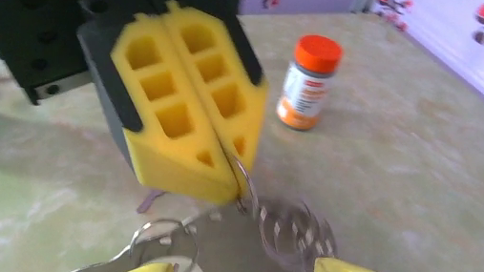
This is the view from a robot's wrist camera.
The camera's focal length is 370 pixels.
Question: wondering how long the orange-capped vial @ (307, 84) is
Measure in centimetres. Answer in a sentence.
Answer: The length of the orange-capped vial @ (307, 84) is about 11.4 cm.

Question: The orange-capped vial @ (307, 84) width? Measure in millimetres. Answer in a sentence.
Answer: The breadth of the orange-capped vial @ (307, 84) is about 53 mm.

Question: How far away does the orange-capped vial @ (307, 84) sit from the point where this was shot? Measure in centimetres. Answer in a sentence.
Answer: Relative to the camera, the orange-capped vial @ (307, 84) sits at a depth of 42.2 cm.

